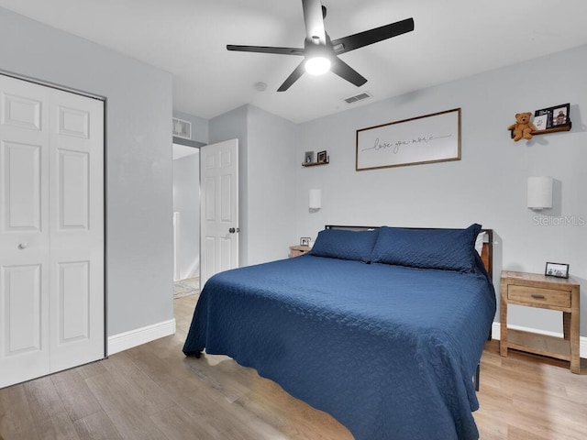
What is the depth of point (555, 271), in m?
2.426
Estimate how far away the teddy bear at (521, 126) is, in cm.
259.0
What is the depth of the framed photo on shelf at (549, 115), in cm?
248.0
